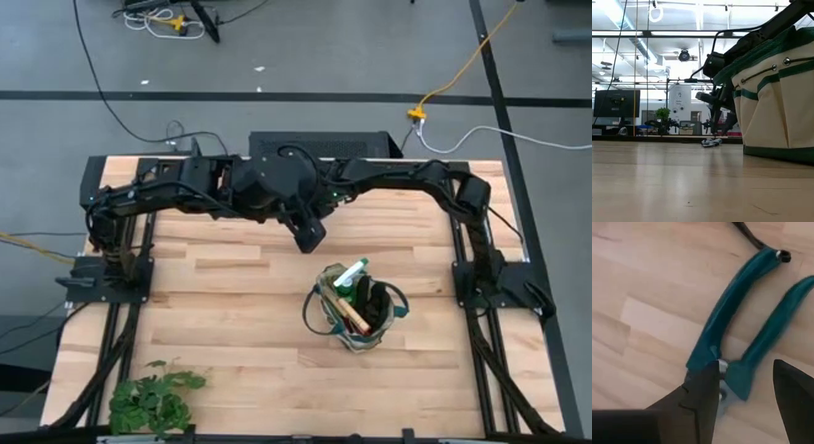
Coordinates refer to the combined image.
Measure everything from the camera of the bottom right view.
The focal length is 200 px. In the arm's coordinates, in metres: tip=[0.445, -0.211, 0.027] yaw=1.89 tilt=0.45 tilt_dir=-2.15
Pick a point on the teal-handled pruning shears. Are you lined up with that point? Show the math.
Teal-handled pruning shears: pixel (771, 331)
Spot straight below the gripper: (755, 362)
Offset right in the image ≈ 0.011 m
Offset up in the image ≈ 0.021 m
Image right, in the arm's axes = (cos(yaw), sin(yaw)) = (cos(1.89), sin(1.89)) = (-0.314, 0.949)
Image up, in the arm's axes = (-sin(yaw), cos(yaw)) = (-0.949, -0.314)
Move = offset right × image right + offset up × image up = 0.011 × (-0.314, 0.949) + 0.021 × (-0.949, -0.314) = (-0.023, 0.004) m
Goal = tip + move = (0.445, -0.211) + (-0.023, 0.004) = (0.422, -0.207) m
Distance to move = √((-0.023)² + 0.004²) = 0.023 m
Lined up (within 0.02 m)? 0.023 ≥ 0.02, so no
